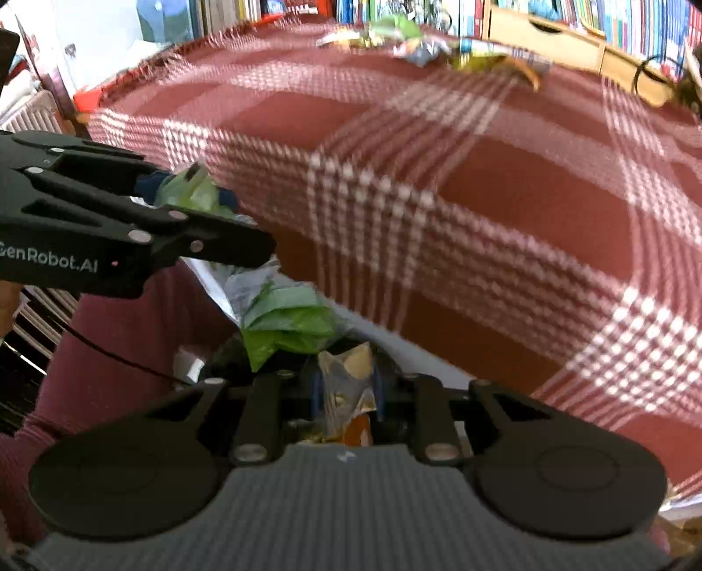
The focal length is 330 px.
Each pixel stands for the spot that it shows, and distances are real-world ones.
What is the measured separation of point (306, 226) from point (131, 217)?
0.16m

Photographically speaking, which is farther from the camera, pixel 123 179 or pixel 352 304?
pixel 352 304

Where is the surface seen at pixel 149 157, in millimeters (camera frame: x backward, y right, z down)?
(-332, -245, -152)

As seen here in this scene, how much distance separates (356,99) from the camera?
0.828 feet

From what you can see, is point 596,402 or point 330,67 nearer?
point 596,402

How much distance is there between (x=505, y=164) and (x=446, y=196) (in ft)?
0.19

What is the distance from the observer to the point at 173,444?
0.05 m

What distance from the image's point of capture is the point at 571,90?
0.30 m

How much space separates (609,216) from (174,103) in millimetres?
432

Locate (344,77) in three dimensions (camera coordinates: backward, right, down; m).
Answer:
(-0.294, -0.003, -0.210)

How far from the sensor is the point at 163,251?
0.09 metres

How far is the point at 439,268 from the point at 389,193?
53mm

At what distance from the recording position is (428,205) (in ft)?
0.56

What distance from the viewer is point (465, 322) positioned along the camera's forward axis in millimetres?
206

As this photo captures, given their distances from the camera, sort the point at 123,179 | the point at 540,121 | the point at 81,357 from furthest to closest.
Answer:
1. the point at 81,357
2. the point at 540,121
3. the point at 123,179

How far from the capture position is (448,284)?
0.639 feet

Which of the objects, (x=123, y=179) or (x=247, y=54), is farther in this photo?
(x=247, y=54)

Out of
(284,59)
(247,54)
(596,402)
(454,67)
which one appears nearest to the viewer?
(596,402)

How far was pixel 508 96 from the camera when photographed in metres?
0.26

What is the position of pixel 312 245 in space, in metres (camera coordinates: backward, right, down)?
(-0.263, -0.028, -0.028)

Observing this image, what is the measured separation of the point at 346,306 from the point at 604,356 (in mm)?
215

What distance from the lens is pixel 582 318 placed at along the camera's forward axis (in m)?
0.14

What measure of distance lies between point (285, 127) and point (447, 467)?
244mm
